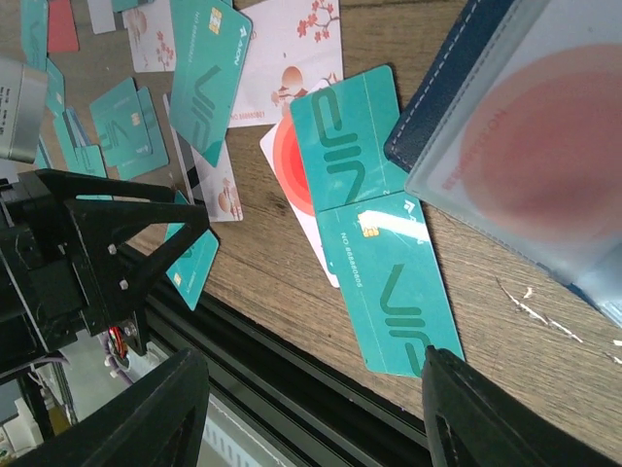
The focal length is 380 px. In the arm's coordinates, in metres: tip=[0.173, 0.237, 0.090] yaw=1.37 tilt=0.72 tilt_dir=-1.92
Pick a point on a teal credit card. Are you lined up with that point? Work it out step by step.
Teal credit card: pixel (212, 31)
Where the gripper would land, going straight down: (444, 269)
Gap right in the picture ≈ -0.133 m
Gap up in the picture ≈ 0.098 m
Picture right, in the arm's axes = (cos(yaw), sin(yaw)) = (cos(1.37), sin(1.37)) = (0.199, 0.980)
Picture up, in the arm's axes = (-sin(yaw), cos(yaw)) = (-0.980, 0.199)
Move = gap right × picture right + gap up × picture up = -0.133 × (0.199, 0.980) + 0.098 × (-0.980, 0.199) = (-0.123, -0.111) m
New position = tip + move = (0.173, 0.237) + (-0.123, -0.111) = (0.050, 0.126) m
Distance to move = √((-0.123)² + (-0.111)²) = 0.166 m
Lined up (within 0.02 m)? 0.166 ≥ 0.02, so no
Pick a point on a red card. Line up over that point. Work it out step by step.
Red card: pixel (61, 28)
Where the gripper would land, going straight down: (444, 269)
Gap right in the picture ≈ -0.339 m
Gap up in the picture ≈ 0.123 m
Picture right, in the arm's axes = (cos(yaw), sin(yaw)) = (cos(1.37), sin(1.37)) = (0.199, 0.980)
Picture up, in the arm's axes = (-sin(yaw), cos(yaw)) = (-0.980, 0.199)
Move = gap right × picture right + gap up × picture up = -0.339 × (0.199, 0.980) + 0.123 × (-0.980, 0.199) = (-0.188, -0.308) m
New position = tip + move = (0.173, 0.237) + (-0.188, -0.308) = (-0.015, -0.071) m
Distance to move = √((-0.188)² + (-0.308)²) = 0.361 m
Lined up to begin with (within 0.02 m)? 0.361 ≥ 0.02, so no
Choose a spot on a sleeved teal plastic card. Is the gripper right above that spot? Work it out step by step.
Sleeved teal plastic card: pixel (40, 23)
Where the gripper would land, going straight down: (444, 269)
Gap right in the picture ≈ -0.385 m
Gap up in the picture ≈ 0.131 m
Picture right, in the arm's axes = (cos(yaw), sin(yaw)) = (cos(1.37), sin(1.37)) = (0.199, 0.980)
Picture up, in the arm's axes = (-sin(yaw), cos(yaw)) = (-0.980, 0.199)
Move = gap right × picture right + gap up × picture up = -0.385 × (0.199, 0.980) + 0.131 × (-0.980, 0.199) = (-0.205, -0.351) m
New position = tip + move = (0.173, 0.237) + (-0.205, -0.351) = (-0.032, -0.114) m
Distance to move = √((-0.205)² + (-0.351)²) = 0.406 m
Lined up (within 0.02 m)? 0.406 ≥ 0.02, so no
